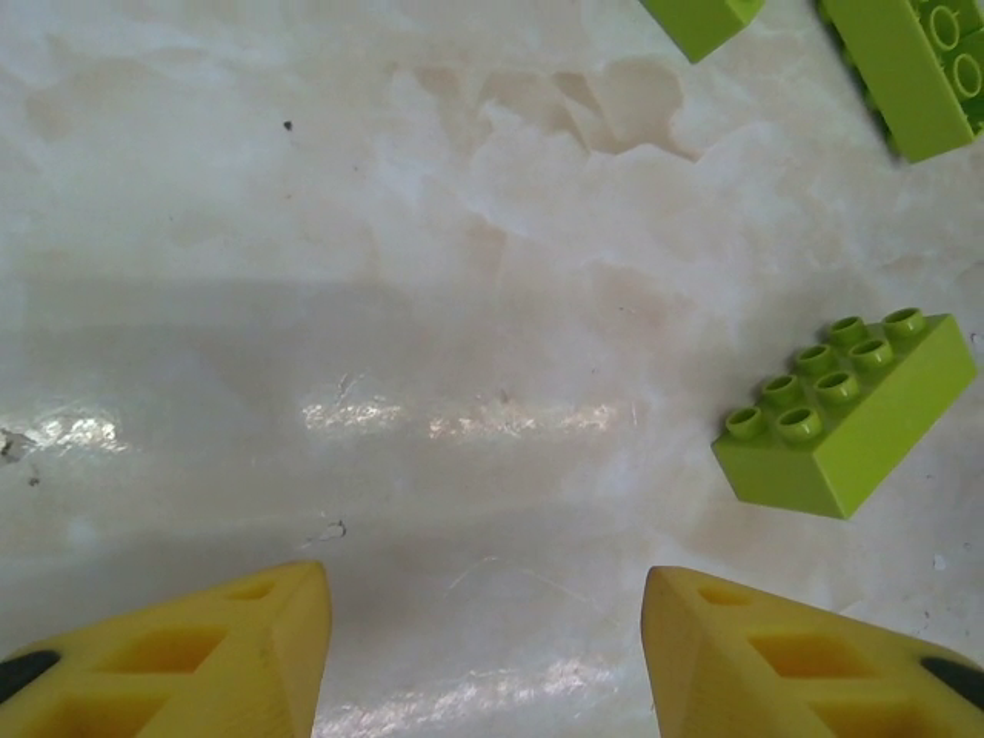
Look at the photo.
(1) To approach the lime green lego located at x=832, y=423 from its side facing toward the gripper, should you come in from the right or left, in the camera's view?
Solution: left
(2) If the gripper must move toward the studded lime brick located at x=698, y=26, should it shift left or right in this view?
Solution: right
